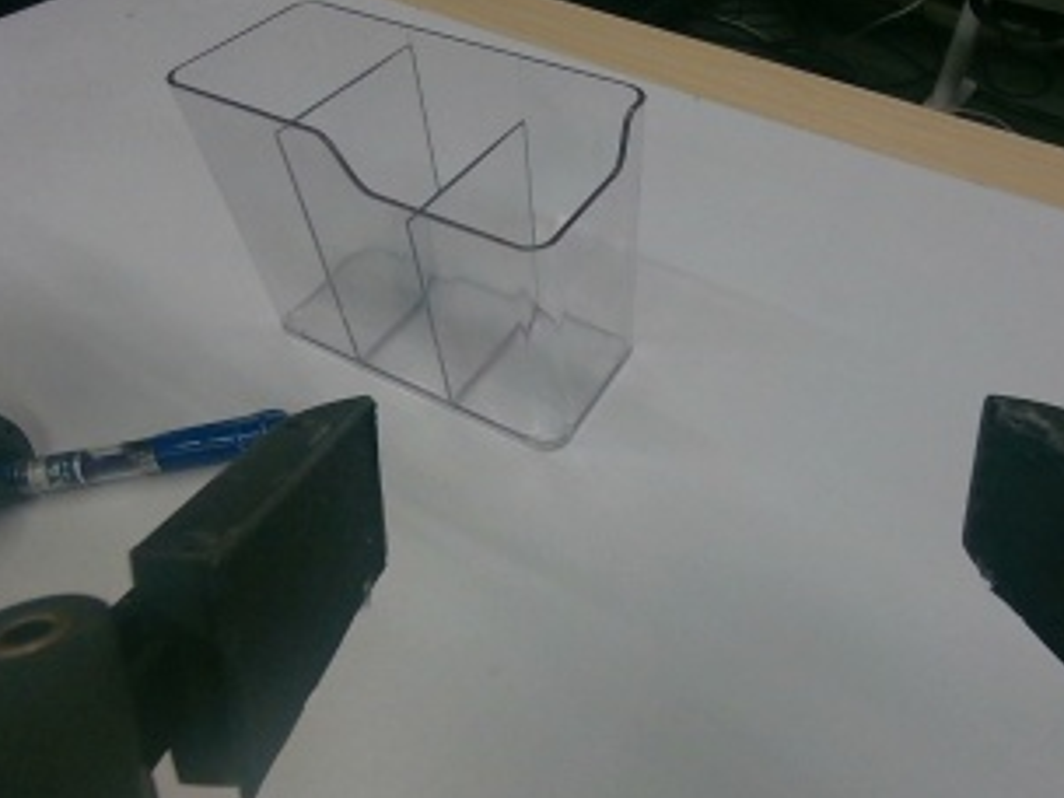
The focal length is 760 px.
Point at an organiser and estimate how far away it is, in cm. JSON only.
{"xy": [421, 155], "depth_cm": 25.8}
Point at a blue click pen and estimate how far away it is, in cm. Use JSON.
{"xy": [201, 446], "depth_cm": 24.5}
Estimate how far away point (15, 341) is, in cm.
28.9
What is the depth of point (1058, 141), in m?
1.476
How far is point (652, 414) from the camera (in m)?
0.265
